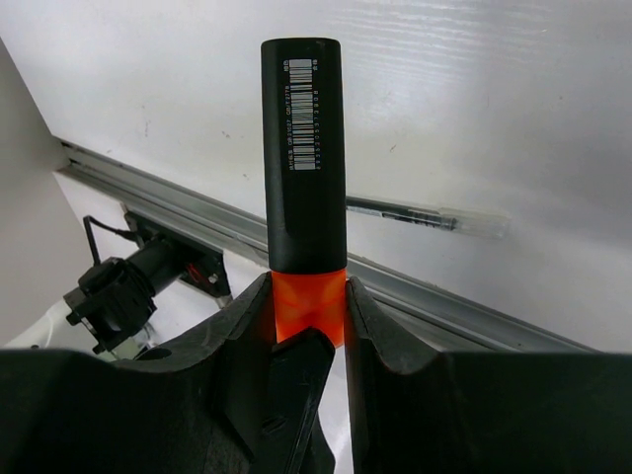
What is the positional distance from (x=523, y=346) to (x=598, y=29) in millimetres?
220

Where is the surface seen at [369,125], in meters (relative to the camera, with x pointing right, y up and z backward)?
(0.030, 0.073, -0.260)

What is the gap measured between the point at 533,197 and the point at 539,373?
0.723 feet

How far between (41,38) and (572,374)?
0.578 meters

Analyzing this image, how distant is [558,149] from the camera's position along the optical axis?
203 millimetres

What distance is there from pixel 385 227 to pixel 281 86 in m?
0.201

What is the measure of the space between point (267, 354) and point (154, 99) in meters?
0.350

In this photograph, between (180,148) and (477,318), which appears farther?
(180,148)

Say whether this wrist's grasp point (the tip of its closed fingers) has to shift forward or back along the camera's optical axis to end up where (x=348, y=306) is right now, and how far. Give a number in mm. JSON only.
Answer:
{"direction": "back", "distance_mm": 33}

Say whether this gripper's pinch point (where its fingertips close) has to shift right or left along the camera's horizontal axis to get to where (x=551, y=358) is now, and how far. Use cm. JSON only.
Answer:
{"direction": "right", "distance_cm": 2.6}

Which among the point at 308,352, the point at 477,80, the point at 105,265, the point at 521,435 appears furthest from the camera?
the point at 105,265

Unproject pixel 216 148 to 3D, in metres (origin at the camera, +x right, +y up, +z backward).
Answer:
(-0.103, 0.081, -0.368)

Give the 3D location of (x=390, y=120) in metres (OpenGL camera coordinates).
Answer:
(0.042, 0.073, -0.249)

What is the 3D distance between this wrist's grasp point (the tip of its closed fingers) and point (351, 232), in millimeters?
182

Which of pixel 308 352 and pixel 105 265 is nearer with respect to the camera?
pixel 308 352

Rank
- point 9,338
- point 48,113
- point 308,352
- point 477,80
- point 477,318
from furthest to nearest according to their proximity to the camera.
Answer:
point 9,338
point 48,113
point 477,318
point 477,80
point 308,352

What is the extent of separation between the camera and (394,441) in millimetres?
52

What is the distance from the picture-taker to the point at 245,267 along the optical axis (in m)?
0.449

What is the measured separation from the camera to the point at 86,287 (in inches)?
16.82

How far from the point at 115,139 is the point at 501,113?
44.2 centimetres

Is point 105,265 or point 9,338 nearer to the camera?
point 105,265

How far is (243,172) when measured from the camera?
36.5 centimetres

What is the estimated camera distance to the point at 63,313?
0.411m

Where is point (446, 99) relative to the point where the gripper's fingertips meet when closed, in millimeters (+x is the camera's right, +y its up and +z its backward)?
(76, 96, -72)

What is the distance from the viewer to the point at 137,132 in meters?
0.432

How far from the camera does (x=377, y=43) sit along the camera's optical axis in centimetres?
22.6

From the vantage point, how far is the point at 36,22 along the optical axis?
425 millimetres
